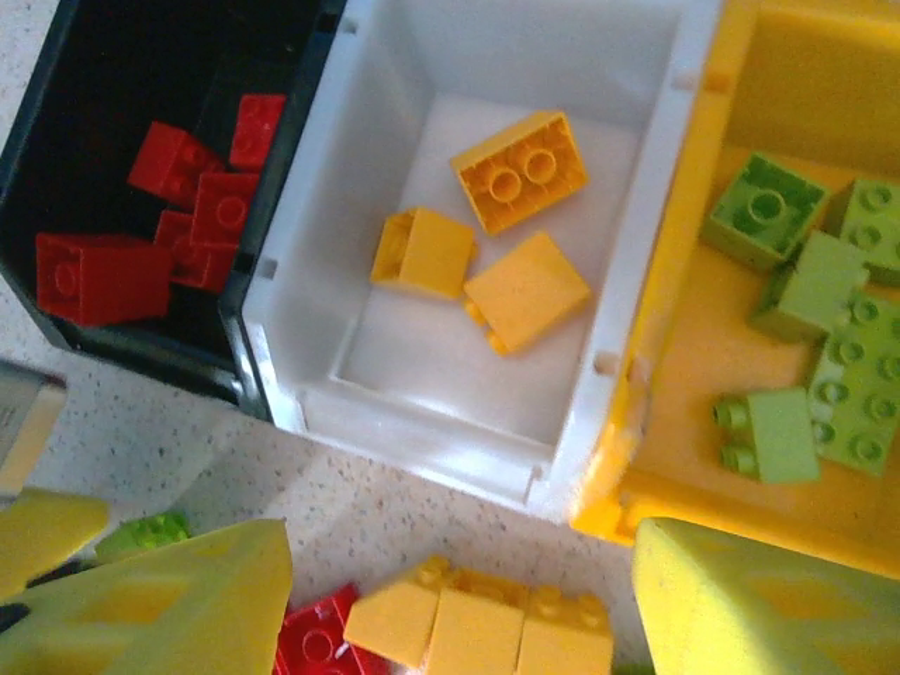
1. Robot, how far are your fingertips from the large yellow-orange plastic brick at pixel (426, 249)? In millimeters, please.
149mm.
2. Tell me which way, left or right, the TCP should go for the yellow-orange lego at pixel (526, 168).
Right, judging by the image.
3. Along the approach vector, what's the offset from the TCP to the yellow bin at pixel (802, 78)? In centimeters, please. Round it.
Roughly 13cm.
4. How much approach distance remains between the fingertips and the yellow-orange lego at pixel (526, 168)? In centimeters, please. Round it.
I'd say 16cm.
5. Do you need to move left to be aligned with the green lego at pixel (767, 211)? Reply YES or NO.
NO
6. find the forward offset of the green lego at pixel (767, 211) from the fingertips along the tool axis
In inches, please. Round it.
6in more.
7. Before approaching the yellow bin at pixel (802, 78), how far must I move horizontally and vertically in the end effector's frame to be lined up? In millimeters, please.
Move the gripper 114mm to the right and 71mm up.
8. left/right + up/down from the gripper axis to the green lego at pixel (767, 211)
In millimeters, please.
Go 119mm to the right and 25mm up.
